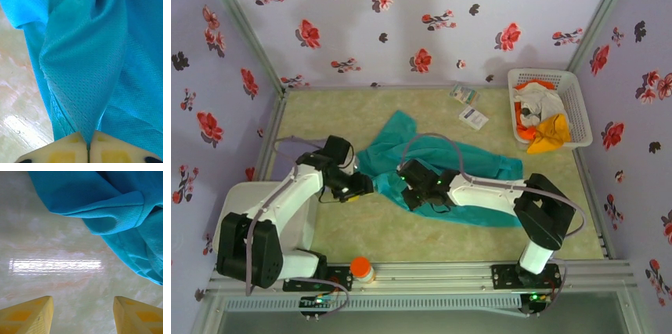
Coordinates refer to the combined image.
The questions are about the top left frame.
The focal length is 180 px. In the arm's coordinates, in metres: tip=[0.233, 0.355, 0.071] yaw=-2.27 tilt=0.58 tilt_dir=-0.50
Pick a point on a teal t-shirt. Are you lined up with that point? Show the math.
Teal t-shirt: pixel (155, 52)
Where the gripper would land: (96, 122)
Error right in the image ~ 0.049 m
Error up in the image ~ 0.055 m
Image right, in the arm's axes = (cos(yaw), sin(yaw)) = (cos(-2.27), sin(-2.27)) = (-0.644, -0.765)
Image up, in the arm's axes = (-sin(yaw), cos(yaw)) = (0.765, -0.644)
Move = error right * image right + error up * image up = 0.049 * (-0.644, -0.765) + 0.055 * (0.765, -0.644) = (0.011, -0.073) m
New position = tip + move = (0.233, 0.355) + (0.011, -0.073) = (0.244, 0.282) m
Distance to move = sqrt(0.011**2 + (-0.073)**2) = 0.074 m
Lined up (within 0.02 m)? 0.074 >= 0.02, so no
